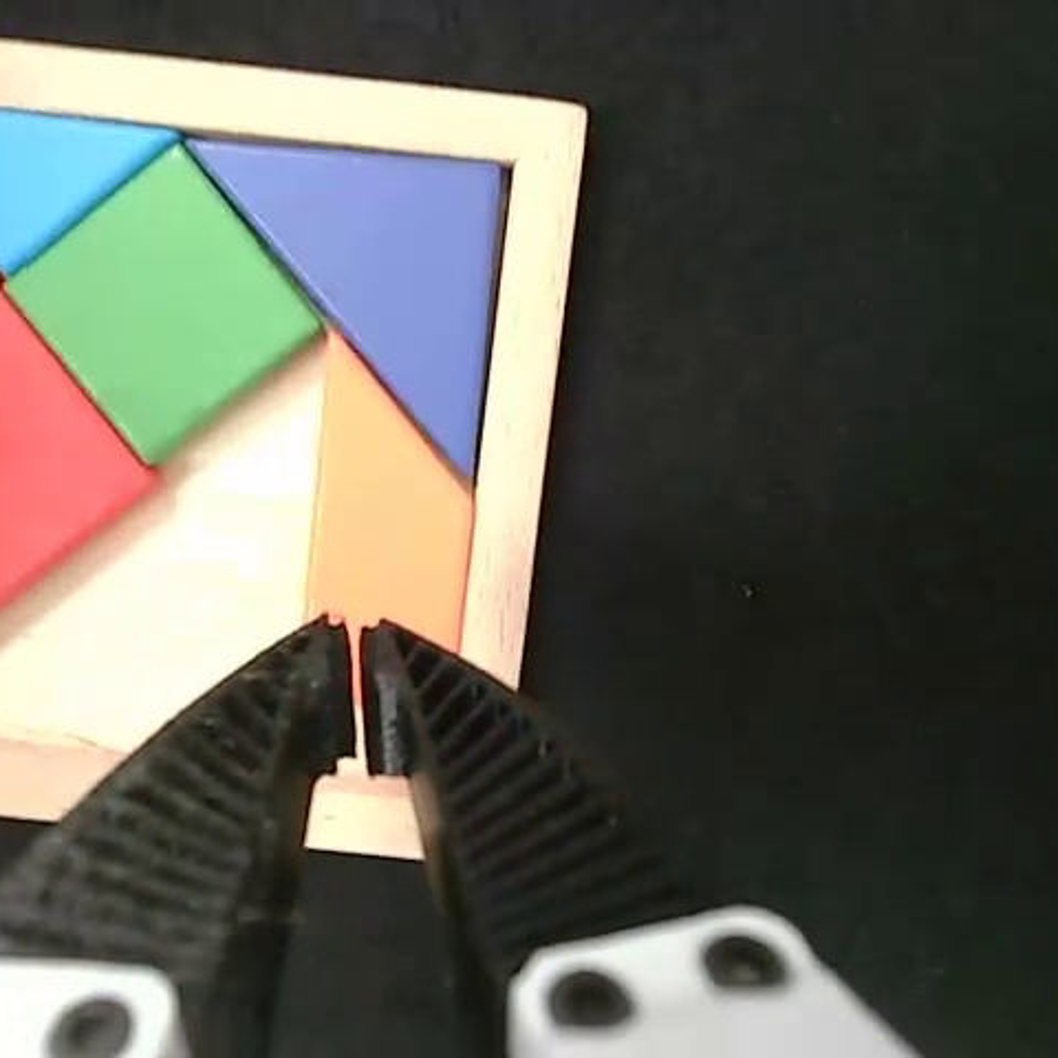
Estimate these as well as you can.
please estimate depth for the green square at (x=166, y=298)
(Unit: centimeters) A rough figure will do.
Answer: approx. 16 centimeters
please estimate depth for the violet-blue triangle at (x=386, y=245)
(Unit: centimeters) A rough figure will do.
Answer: approx. 16 centimeters
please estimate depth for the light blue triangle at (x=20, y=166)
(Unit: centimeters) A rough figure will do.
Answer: approx. 16 centimeters
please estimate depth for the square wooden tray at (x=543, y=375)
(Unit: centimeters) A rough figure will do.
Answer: approx. 16 centimeters
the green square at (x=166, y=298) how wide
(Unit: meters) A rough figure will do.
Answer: approx. 0.04 meters
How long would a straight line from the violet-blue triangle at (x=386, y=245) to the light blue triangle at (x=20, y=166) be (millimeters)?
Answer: approx. 59 millimeters
